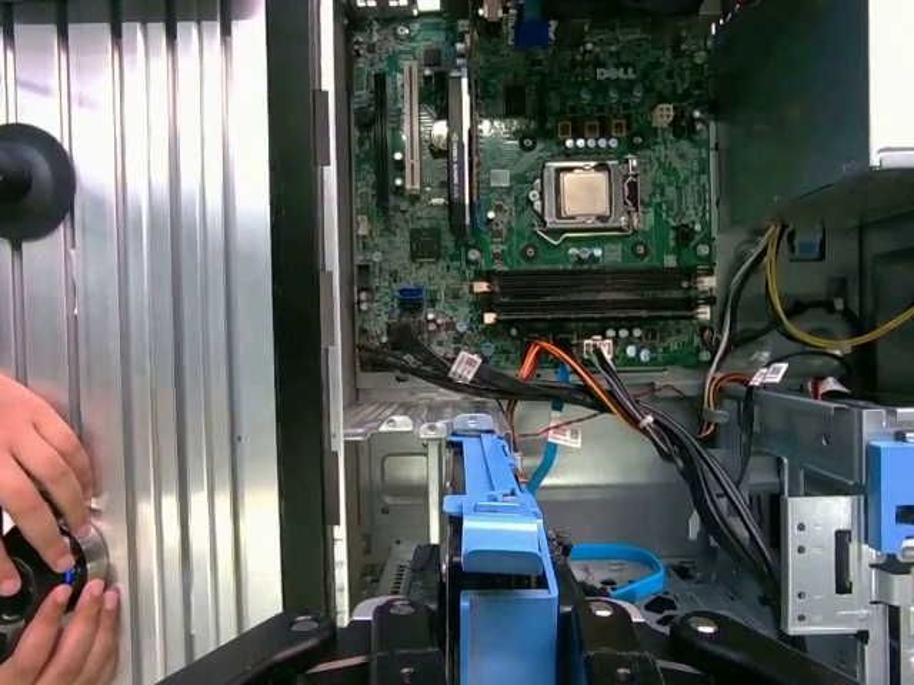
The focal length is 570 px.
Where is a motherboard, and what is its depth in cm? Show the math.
Position in the image: (531, 191)
Edge pixels: (354, 191), (710, 191)
Size in the image = 710 − 354 = 356 px
Real size ≈ 24.2 cm
Depth = focal length × real size / size in the image = 570 × 24.2 / 356 = 38.7 cm
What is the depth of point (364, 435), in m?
0.250
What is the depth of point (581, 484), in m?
0.407
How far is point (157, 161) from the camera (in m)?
0.408
